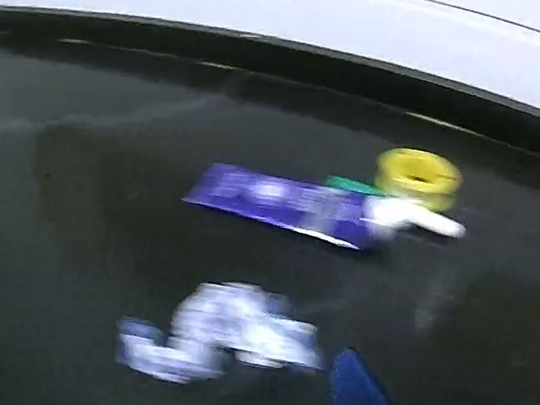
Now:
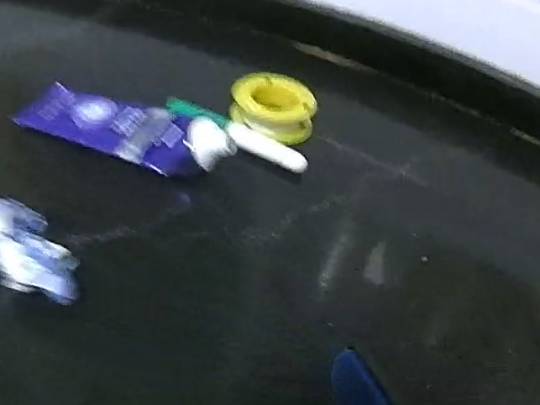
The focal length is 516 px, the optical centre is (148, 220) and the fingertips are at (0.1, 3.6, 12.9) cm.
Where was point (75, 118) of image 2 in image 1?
[252, 198]
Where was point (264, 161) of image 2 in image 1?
[423, 230]
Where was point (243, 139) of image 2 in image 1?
[404, 211]
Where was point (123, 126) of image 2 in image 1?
[302, 204]
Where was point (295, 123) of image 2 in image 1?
[441, 194]
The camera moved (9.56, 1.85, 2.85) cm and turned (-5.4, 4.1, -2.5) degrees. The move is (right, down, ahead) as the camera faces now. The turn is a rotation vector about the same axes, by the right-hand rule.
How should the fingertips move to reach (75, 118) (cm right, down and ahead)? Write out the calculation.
Match in image 1: (252, 198)
Lens distortion: small
Corrected for the turn = (252, 198) rotated by (5.4, -4.1, 2.5) degrees = (217, 153)
Disparity in x = 217 − 75 = 142 px
Pixels from centre = 217 − 148 = 69 px
Depth = (focal length × move right − pixels from centre × move ahead) ÷ disparity = (516 × 9.56 − 69 × 2.85) ÷ 142 = (4932.96 − 196.65) ÷ 142 = 4736.31 ÷ 142 = 33.4 cm
Right of the camera ≈ -4.9 cm
Down from the camera ≈ -6.7 cm
Offset = (right, down, depth) − fingertips = (-4.9, -6.7, 33.4) − (0.1, 3.6, 12.9) = (-5.0, -10.3, 20.5) cm
Between the fingers? no
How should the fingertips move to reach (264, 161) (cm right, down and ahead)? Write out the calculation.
Match in image 1: (423, 230)
Lens distortion: too large to triangulate
Depth ≈ 31.3 cm
Right of the camera = (x − centre x) × depth ÷ focal length = (264 − 148) × 31.3 ÷ 516 = 7.0 cm
Down from the camera = (y − centre y) × depth ÷ focal length = (161 − 220) × 31.3 ÷ 516 = -3.6 cm
Offset = (right, down, depth) − fingertips = (7.0, -3.6, 31.3) − (0.1, 3.6, 12.9) = (6.9, -7.2, 18.4) cm
Between the fingers? no
